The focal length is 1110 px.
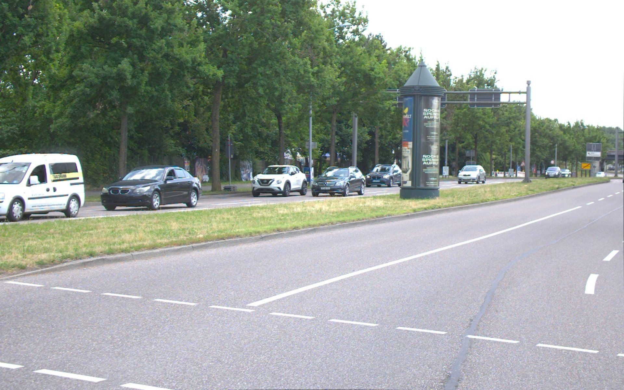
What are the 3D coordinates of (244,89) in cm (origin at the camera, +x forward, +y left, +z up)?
(5781, 342, 525)

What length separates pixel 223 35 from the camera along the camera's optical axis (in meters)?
52.4

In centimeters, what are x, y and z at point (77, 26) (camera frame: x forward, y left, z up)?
(3806, 795, 558)

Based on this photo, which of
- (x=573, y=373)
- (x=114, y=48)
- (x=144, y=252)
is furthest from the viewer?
(x=114, y=48)

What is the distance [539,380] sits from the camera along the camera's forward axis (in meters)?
8.34

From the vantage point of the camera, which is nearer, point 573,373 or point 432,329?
point 573,373

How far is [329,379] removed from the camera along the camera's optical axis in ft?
26.2

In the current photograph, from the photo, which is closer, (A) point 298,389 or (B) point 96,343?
(A) point 298,389

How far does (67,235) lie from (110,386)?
11181mm

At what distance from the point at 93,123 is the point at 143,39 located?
31.6 ft

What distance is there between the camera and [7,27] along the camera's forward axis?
117ft

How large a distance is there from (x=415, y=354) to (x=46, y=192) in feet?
68.7

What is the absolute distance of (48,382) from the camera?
749cm

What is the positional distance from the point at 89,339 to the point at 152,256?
704 centimetres

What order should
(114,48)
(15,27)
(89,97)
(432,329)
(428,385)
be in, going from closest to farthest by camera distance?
(428,385) → (432,329) → (15,27) → (89,97) → (114,48)

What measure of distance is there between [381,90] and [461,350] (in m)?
65.2

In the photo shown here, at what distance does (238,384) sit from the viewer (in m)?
7.66

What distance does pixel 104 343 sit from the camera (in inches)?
357

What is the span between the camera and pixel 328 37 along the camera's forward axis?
6440 centimetres

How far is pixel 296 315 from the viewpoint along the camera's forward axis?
11.1 m

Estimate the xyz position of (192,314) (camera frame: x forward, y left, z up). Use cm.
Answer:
(1092, 115, -120)

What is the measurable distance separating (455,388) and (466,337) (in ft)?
7.63
